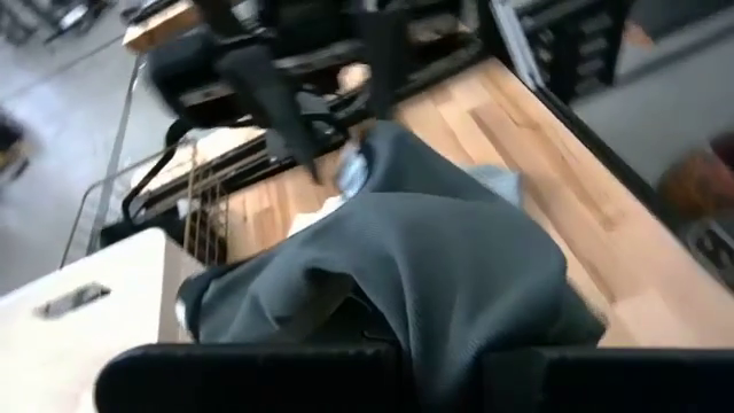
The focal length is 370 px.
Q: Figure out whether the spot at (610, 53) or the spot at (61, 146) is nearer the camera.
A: It looks like the spot at (610, 53) is nearer.
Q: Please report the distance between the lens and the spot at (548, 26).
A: The camera is 0.62 m from the spot at (548, 26).
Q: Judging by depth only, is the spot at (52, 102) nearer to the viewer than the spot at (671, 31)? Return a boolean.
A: false
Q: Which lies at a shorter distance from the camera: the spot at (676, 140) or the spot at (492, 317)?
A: The spot at (492, 317), by the look of it.
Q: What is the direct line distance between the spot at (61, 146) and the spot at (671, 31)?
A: ~4.06 m
